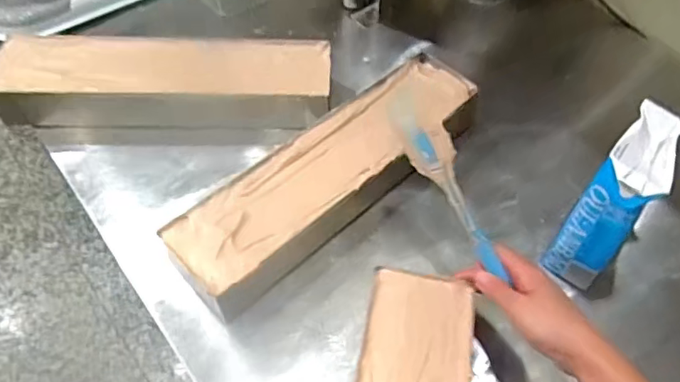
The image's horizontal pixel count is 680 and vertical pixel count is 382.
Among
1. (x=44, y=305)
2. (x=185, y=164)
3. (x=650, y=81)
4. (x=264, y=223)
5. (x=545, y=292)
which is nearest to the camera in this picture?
(x=545, y=292)

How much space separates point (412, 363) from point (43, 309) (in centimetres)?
127.2

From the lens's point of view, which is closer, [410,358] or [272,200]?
[410,358]

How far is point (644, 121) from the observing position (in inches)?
19.15

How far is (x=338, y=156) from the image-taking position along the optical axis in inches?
24.35

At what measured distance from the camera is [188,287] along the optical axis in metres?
0.610

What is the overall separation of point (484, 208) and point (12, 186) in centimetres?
154.8

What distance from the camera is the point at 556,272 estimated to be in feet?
1.949

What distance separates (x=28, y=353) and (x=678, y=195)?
1.447m

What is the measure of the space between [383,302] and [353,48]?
1.703 feet

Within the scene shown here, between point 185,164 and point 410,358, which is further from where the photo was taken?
point 185,164

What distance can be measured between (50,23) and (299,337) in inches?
23.29

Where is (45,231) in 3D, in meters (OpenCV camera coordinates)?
(-0.808, 0.112, 1.602)

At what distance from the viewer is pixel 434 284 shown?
1.728ft

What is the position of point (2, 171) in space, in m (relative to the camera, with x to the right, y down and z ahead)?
(-1.001, -0.059, 1.745)

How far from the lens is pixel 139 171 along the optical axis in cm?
69.5

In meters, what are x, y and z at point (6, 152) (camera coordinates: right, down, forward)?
(-1.002, -0.116, 1.770)

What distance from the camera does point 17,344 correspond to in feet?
4.630

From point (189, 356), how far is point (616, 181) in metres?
0.431

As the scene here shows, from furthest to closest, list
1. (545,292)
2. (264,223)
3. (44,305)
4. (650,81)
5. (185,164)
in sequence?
(44,305)
(650,81)
(185,164)
(264,223)
(545,292)

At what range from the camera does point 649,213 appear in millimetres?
611

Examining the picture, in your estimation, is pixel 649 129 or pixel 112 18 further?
pixel 112 18

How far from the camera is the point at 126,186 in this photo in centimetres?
68.2
